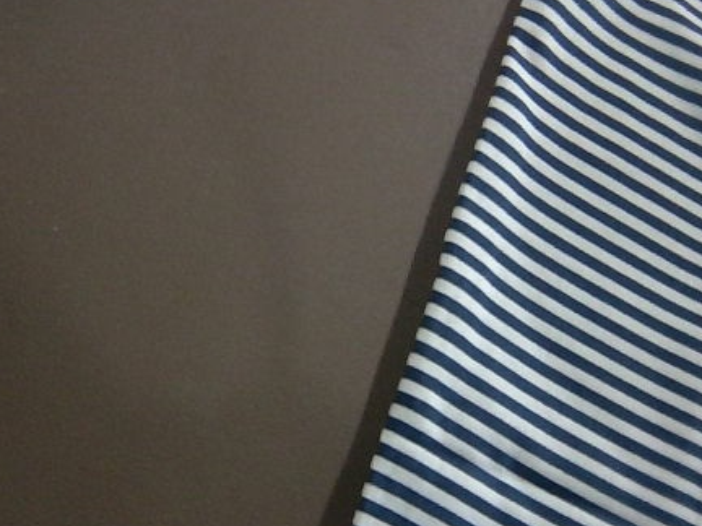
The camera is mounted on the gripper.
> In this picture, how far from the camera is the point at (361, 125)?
21.2cm.
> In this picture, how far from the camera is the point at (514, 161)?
22.5cm.
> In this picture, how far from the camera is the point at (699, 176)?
24.4cm.
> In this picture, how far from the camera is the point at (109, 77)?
19.8cm.
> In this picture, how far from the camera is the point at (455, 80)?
22.5cm.
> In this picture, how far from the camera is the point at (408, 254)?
20.8cm.
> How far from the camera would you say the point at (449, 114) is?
22.2cm.
